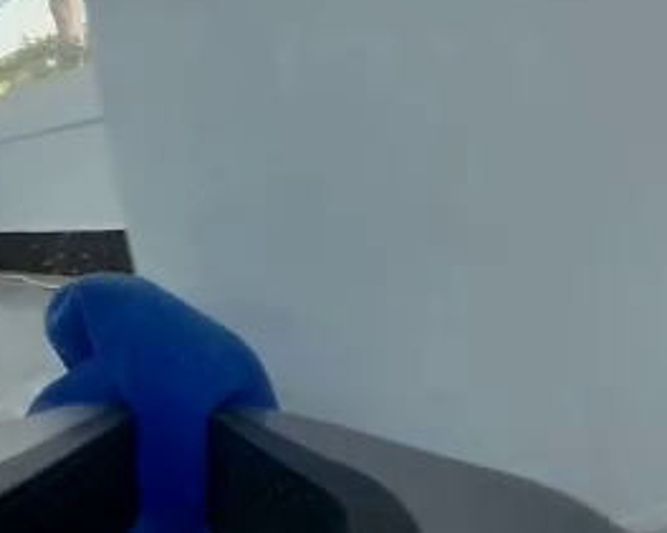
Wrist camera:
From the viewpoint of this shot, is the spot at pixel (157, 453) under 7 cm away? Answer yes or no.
No
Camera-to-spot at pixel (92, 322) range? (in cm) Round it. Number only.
9
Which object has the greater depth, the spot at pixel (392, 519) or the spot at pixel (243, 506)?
spot at pixel (243, 506)
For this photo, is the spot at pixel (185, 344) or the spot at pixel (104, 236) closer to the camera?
spot at pixel (185, 344)
